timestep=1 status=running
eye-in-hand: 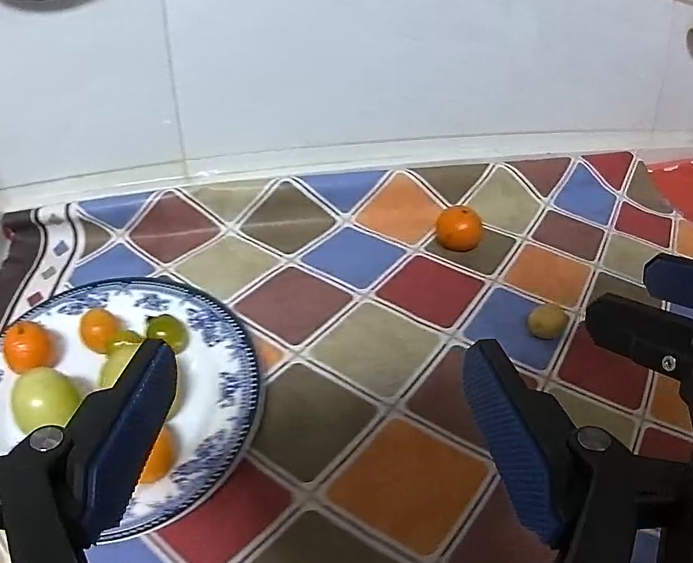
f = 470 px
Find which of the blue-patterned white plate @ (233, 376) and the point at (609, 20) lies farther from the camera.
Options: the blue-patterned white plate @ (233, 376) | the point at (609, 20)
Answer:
the point at (609, 20)
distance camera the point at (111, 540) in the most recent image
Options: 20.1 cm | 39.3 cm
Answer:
20.1 cm
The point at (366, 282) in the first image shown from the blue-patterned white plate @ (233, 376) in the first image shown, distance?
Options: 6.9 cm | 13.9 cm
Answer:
13.9 cm
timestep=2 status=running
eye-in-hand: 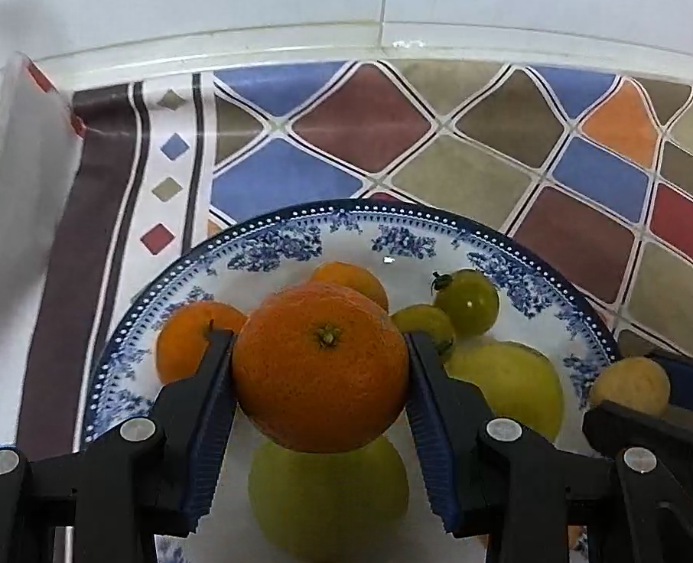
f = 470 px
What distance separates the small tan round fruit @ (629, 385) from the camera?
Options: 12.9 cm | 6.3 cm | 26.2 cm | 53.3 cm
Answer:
12.9 cm
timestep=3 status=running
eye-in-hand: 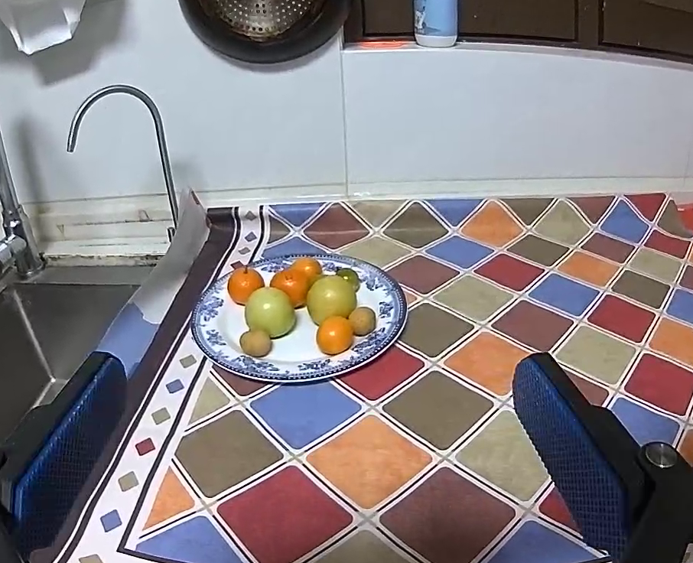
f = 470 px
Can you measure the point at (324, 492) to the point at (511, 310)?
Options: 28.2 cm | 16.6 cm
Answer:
28.2 cm
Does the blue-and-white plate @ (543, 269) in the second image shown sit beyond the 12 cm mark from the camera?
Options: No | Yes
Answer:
Yes
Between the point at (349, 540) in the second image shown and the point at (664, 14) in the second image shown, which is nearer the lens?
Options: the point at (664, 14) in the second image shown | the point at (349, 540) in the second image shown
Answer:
the point at (349, 540) in the second image shown
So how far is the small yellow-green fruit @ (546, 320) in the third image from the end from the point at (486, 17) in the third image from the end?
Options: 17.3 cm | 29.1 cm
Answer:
29.1 cm
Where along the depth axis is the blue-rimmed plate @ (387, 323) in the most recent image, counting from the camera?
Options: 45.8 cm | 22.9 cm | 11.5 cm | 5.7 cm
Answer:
45.8 cm
